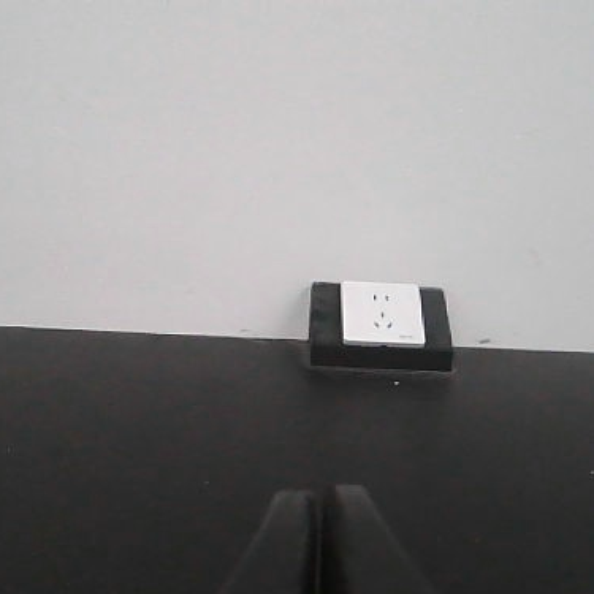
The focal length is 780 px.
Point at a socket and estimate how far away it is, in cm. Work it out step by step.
Position in the image: (384, 312)
Edge pixels: (342, 314), (422, 314)
Span in pixels = 422 - 342 = 80 px
True span ~ 8.4 cm
Depth = focal length * true span / span in pixels = 780 * 8.4 / 80 = 81.9 cm
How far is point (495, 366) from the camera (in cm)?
82.5
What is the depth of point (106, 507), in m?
0.510
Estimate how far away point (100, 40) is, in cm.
76.2
